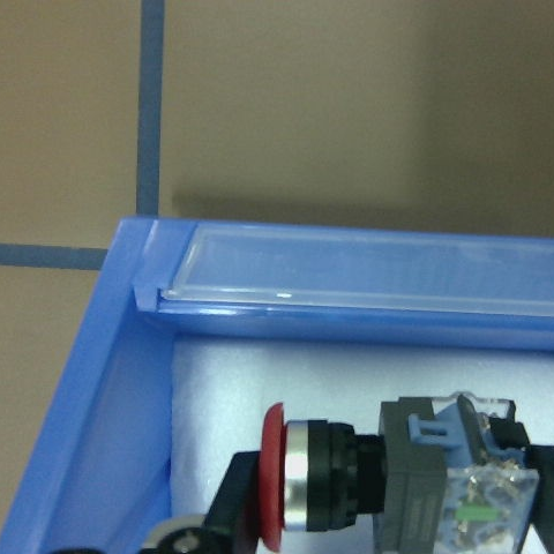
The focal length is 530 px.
### Describe the move, relative to the hand, that would put the fingertips at the white foam seen at (227, 380).
(A) right 7 cm, then up 0 cm, then forward 8 cm
(B) left 7 cm, then up 0 cm, then forward 8 cm
B

